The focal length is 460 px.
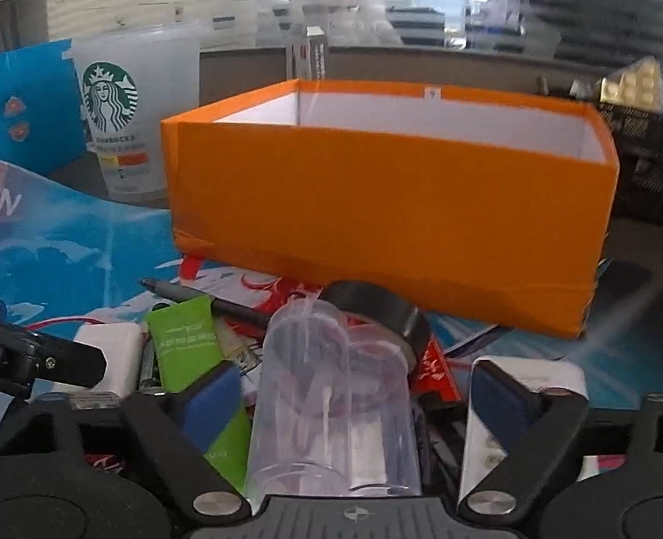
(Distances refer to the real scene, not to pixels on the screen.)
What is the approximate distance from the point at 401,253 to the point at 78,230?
30.9 centimetres

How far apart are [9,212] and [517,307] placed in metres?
0.515

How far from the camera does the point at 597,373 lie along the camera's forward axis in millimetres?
213

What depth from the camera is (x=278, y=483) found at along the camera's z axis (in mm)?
105

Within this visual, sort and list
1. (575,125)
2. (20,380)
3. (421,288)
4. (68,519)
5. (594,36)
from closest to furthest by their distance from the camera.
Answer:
(68,519) < (20,380) < (421,288) < (575,125) < (594,36)

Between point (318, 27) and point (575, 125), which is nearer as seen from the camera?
point (575, 125)

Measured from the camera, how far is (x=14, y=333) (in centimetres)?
14.4

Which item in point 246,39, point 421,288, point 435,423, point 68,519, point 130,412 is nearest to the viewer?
point 68,519

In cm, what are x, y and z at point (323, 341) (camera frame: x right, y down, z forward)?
(-0.3, 2.3, 14.8)

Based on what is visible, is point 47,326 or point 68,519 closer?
point 68,519

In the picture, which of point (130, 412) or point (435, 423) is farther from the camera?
point (435, 423)

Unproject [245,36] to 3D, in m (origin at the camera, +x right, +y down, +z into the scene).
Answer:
(-0.124, -0.324, 0.588)

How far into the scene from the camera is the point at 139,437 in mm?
73

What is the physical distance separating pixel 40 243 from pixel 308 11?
0.402 metres

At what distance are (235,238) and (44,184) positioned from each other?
0.998 feet

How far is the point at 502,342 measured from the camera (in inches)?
9.52

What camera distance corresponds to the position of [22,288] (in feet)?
1.008

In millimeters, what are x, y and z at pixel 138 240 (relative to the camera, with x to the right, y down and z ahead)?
(-163, -24, 372)

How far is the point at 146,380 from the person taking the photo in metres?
0.212

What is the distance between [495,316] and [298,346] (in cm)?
14.7

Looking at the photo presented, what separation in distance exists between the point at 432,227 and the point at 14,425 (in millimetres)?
210

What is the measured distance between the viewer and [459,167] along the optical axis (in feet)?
0.716

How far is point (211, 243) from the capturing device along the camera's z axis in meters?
0.321
